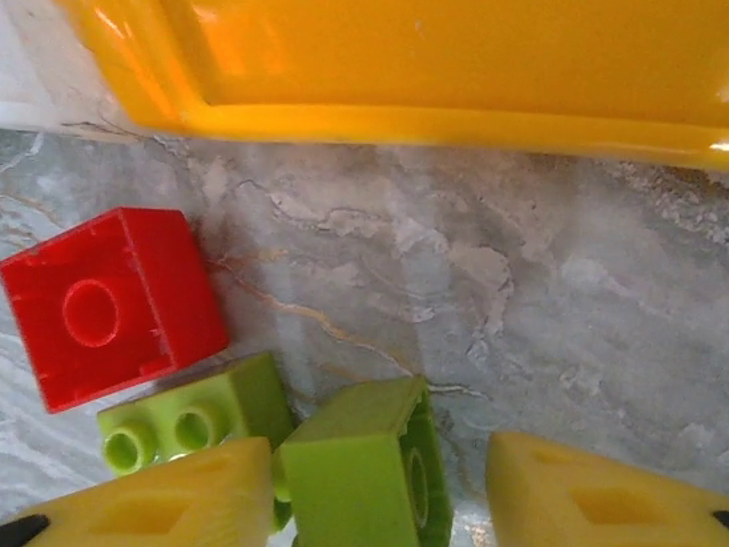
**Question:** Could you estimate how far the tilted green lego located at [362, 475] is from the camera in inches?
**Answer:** Approx. 3.1 in

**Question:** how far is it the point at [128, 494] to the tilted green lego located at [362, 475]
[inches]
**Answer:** Approx. 1.3 in

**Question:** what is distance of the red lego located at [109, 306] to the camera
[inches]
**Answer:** Approx. 4.0 in

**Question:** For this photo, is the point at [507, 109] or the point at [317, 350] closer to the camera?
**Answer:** The point at [507, 109]

